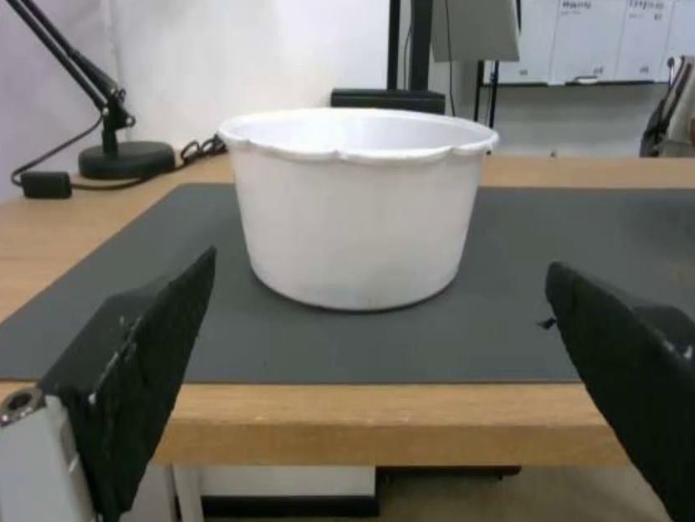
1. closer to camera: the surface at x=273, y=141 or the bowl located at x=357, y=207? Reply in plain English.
It's the bowl located at x=357, y=207.
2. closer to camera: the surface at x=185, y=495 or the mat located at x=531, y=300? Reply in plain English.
It's the mat located at x=531, y=300.
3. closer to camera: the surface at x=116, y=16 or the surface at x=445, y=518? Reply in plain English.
It's the surface at x=116, y=16.
